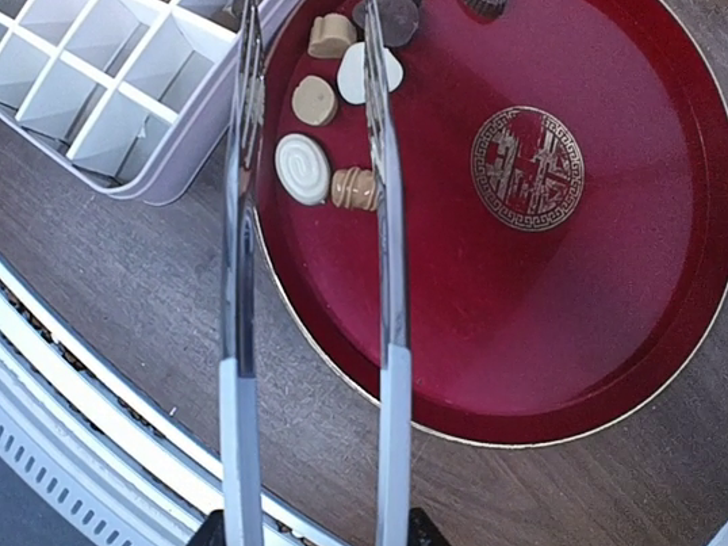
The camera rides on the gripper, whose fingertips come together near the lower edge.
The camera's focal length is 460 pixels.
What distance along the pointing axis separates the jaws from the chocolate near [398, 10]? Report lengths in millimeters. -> Approximately 187 mm.
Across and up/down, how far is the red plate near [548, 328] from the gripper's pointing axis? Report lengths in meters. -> You'd move 0.133 m right and 0.031 m down.
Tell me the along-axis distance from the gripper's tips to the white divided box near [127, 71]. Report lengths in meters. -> About 0.155 m.
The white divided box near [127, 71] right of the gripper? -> No.
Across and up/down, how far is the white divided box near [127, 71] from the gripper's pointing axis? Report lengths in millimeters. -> It's 90 mm left and 103 mm up.
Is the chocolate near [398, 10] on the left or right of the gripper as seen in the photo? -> Right for the chocolate near [398, 10].
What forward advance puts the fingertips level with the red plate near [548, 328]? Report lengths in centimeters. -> Around 14.4 cm forward.
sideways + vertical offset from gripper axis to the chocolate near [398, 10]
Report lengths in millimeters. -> Go 45 mm right and 135 mm up.
